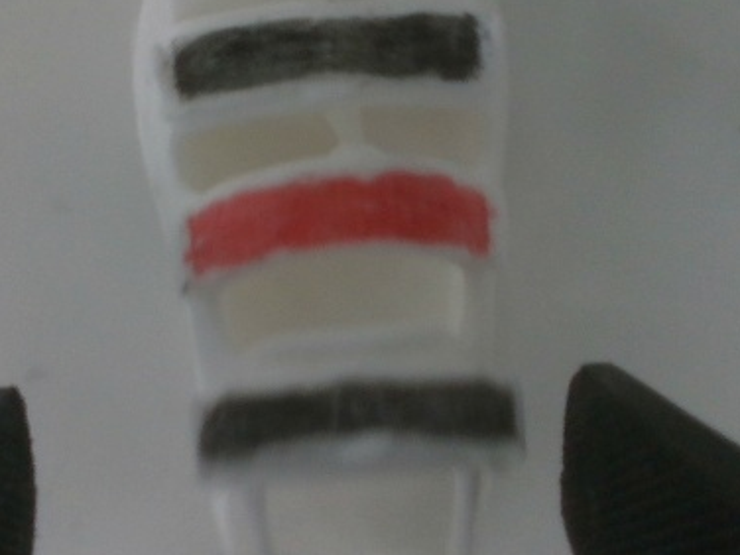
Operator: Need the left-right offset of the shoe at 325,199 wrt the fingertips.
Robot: For the shoe at 325,199: 0.1 inches right.
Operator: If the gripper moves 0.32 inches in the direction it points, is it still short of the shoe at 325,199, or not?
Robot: Yes.
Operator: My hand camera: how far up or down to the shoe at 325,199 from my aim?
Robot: The shoe at 325,199 is 1.1 inches up.
